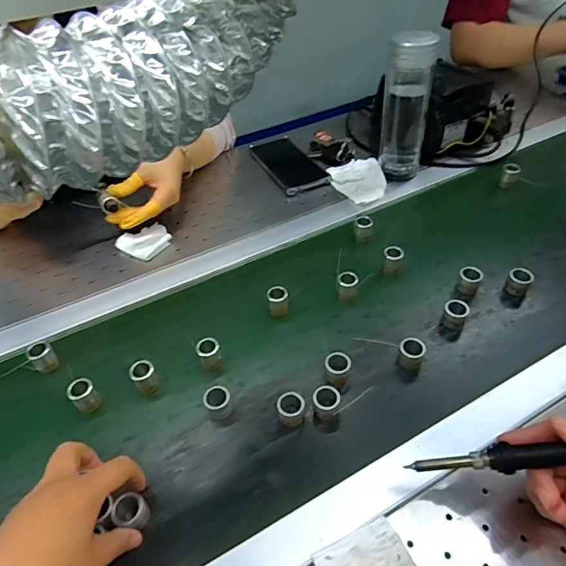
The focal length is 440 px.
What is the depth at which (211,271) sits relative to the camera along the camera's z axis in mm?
589

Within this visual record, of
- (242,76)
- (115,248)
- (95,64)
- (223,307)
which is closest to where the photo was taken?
(95,64)

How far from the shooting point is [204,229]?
643mm

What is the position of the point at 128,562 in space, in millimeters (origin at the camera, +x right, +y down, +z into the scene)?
(-124, 225, 351)

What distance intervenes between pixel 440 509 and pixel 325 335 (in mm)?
200

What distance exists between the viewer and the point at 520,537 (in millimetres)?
341

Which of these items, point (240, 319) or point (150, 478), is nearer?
point (150, 478)

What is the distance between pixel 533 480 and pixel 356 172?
1.726 feet

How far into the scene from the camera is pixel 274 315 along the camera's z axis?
1.686 ft

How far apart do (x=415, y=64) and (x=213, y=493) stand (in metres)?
0.598

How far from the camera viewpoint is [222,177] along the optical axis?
757 millimetres

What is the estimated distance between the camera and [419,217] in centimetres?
63.7

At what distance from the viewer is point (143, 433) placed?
429 mm

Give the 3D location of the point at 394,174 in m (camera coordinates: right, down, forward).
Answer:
(0.185, -0.179, 0.724)

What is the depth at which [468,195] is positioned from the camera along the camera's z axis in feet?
2.336

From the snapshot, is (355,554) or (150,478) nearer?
(355,554)

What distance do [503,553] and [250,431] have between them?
0.227 m

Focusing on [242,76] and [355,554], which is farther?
[355,554]

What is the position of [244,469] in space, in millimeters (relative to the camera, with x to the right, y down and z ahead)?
(-35, 170, 397)

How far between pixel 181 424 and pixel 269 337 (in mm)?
130

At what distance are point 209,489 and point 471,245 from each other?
0.457m

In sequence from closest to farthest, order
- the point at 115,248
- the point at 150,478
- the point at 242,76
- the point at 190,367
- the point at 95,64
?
the point at 95,64 < the point at 242,76 < the point at 150,478 < the point at 190,367 < the point at 115,248

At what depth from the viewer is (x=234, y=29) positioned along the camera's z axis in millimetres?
263
